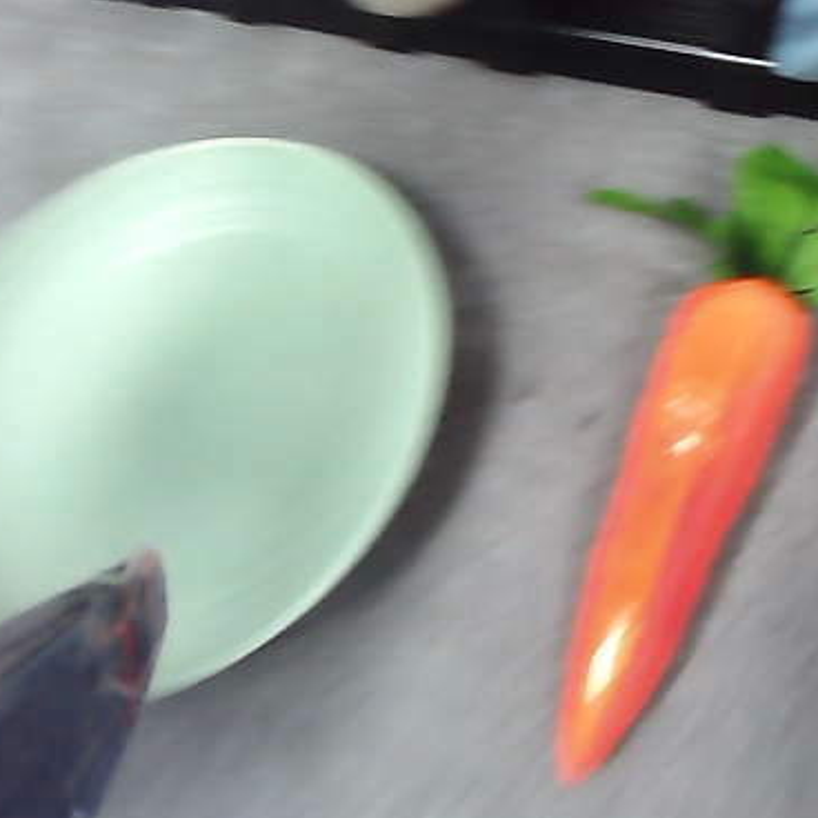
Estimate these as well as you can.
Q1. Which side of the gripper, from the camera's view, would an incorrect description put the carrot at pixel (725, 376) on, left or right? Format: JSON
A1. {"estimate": "left"}

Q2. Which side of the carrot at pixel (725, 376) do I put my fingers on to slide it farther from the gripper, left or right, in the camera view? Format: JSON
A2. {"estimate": "left"}

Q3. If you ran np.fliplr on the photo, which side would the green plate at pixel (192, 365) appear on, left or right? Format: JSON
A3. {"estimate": "right"}

